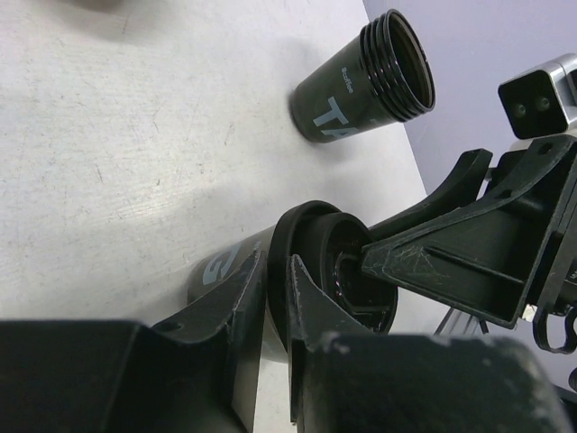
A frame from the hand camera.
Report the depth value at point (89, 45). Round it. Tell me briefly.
The distance from the camera to point (89, 45) is 20 centimeters.
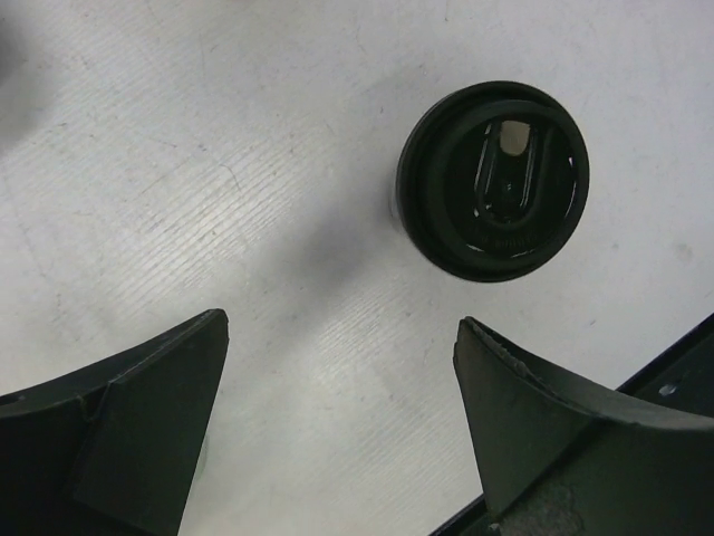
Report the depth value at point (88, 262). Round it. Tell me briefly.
The distance from the camera to point (88, 262) is 27 centimeters.
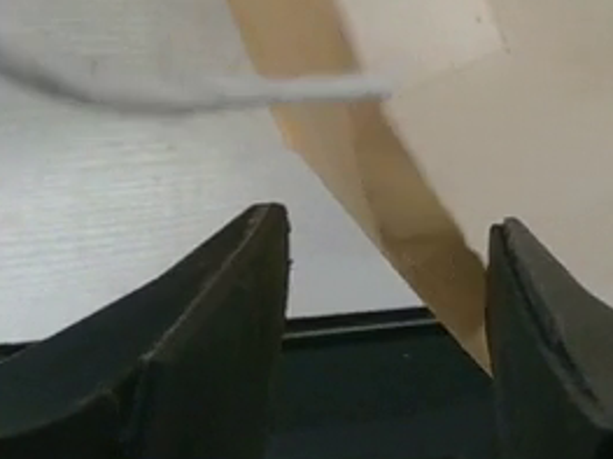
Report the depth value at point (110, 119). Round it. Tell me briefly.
The distance from the camera to point (110, 119) is 39 centimeters.
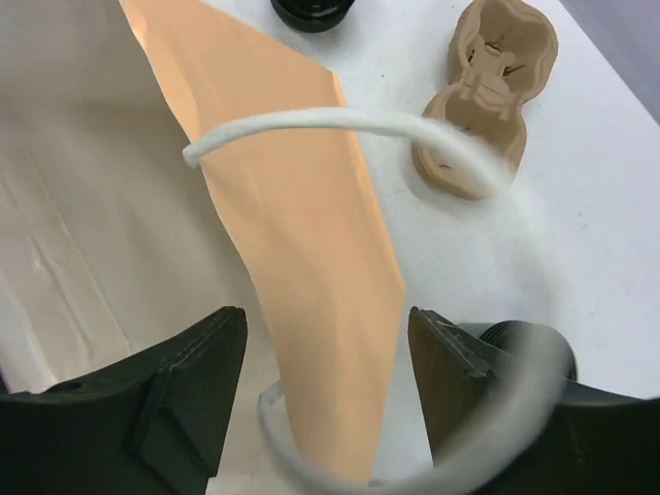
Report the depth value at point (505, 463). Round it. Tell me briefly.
The distance from the camera to point (505, 463) is 7 centimeters.
